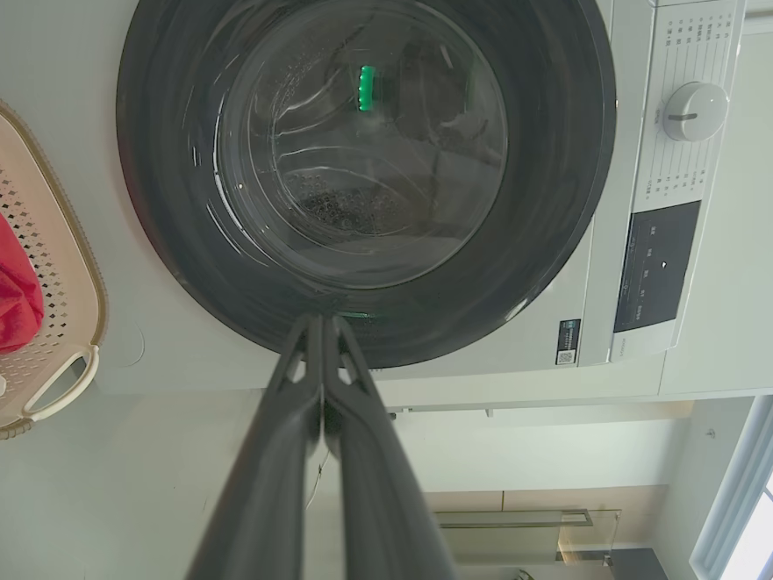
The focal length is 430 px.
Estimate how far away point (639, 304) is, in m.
0.452
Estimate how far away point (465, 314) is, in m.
0.457
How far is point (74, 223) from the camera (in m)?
0.453
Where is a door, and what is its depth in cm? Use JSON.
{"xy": [368, 150], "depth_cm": 46.4}
